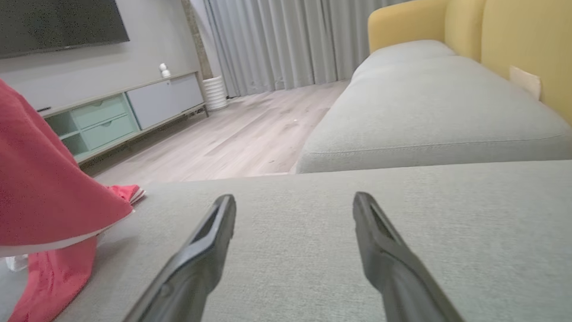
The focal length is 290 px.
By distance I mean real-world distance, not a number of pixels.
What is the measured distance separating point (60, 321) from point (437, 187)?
1.390ft

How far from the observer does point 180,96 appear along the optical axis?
286.2 centimetres

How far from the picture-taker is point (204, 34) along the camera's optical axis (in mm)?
3819

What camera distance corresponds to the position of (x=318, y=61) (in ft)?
12.209

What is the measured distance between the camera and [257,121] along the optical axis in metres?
2.557

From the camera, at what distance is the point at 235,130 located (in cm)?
243.7

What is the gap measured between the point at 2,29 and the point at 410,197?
2581 millimetres

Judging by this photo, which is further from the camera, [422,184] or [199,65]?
[199,65]

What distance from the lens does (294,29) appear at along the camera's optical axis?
3.652 m

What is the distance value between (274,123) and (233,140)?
393 millimetres

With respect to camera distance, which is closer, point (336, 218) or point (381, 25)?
point (336, 218)

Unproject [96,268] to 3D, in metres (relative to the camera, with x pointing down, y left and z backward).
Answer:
(0.126, 0.223, -0.335)

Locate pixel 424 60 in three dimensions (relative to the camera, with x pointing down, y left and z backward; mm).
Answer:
(-461, -635, -1351)

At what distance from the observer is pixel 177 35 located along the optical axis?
3432mm

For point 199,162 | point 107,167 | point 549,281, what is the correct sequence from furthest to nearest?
1. point 107,167
2. point 199,162
3. point 549,281

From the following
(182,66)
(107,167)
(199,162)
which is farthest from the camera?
(182,66)

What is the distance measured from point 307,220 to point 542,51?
0.810 meters

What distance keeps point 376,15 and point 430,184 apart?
268.2cm

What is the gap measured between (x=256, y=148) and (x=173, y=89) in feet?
4.470

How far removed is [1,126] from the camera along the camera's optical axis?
261 millimetres

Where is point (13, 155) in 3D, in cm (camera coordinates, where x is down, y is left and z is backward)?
(-0.6, 25.1, -26.6)

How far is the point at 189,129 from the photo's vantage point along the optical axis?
2.858 meters

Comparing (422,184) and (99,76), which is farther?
(99,76)
